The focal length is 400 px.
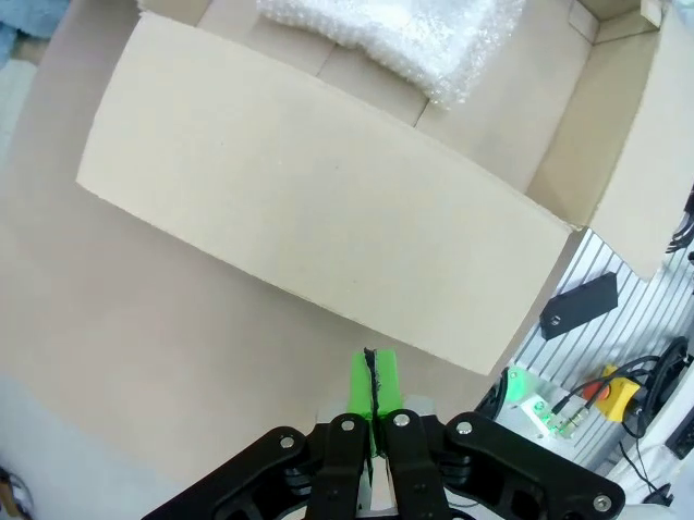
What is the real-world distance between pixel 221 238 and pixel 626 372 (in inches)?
26.56

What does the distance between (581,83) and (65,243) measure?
0.549 meters

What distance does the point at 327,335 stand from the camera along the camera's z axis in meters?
0.375

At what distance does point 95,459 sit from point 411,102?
573 millimetres

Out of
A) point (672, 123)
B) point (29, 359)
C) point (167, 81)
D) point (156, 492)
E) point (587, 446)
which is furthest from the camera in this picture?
point (587, 446)

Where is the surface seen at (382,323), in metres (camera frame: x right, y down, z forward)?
(0.024, 0.042, 0.260)

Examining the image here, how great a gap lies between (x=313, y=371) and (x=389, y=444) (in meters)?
0.298

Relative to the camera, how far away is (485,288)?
261 mm

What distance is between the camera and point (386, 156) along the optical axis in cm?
23.6

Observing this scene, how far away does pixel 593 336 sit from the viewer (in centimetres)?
56.3

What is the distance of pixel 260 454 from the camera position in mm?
94

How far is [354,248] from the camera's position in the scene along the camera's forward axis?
0.813 ft

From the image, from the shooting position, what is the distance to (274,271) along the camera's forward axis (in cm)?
24.6

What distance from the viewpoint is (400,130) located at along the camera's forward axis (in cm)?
23.4

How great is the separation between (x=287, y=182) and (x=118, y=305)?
0.817ft

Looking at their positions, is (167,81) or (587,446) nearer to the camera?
(167,81)

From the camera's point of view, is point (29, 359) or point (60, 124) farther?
point (29, 359)

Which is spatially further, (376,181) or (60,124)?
(60,124)

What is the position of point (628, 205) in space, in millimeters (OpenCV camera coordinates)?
(222, -44, 254)

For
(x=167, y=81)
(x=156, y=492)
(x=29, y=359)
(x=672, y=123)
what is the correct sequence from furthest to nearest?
(x=156, y=492) → (x=29, y=359) → (x=672, y=123) → (x=167, y=81)

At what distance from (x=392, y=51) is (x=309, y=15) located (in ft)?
0.227

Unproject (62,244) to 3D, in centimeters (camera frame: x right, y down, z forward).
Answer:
(-29.5, -1.7, 33.5)

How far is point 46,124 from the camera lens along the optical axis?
0.302 meters
